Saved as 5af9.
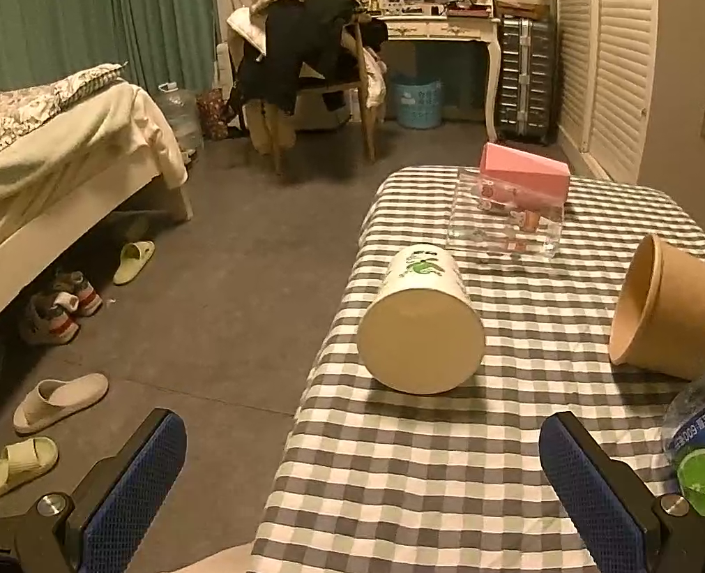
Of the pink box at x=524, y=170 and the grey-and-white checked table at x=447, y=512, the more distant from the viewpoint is the pink box.
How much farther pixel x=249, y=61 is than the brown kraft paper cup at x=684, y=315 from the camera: 55.8 in.
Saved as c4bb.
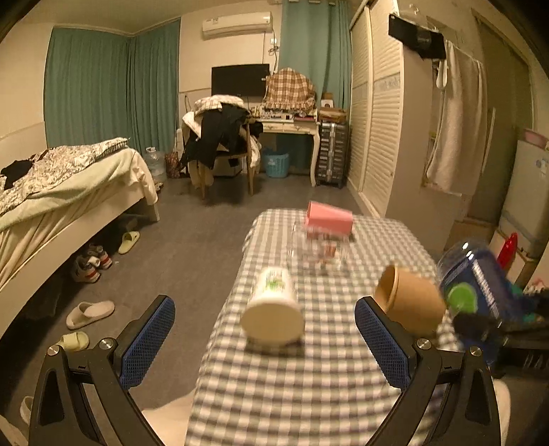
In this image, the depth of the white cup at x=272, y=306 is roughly 8.3 in.
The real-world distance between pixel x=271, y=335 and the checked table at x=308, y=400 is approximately 3.4 in.
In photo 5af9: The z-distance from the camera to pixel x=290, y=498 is 7.8 in.
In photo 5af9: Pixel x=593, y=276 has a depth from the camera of 13.1 in.
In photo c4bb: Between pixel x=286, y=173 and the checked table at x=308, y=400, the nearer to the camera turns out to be the checked table at x=308, y=400.
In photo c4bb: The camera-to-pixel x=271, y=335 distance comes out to 8.8 in.
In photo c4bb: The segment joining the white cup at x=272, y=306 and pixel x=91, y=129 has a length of 133.1 in.
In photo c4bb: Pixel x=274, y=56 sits 84.6 in from the camera.
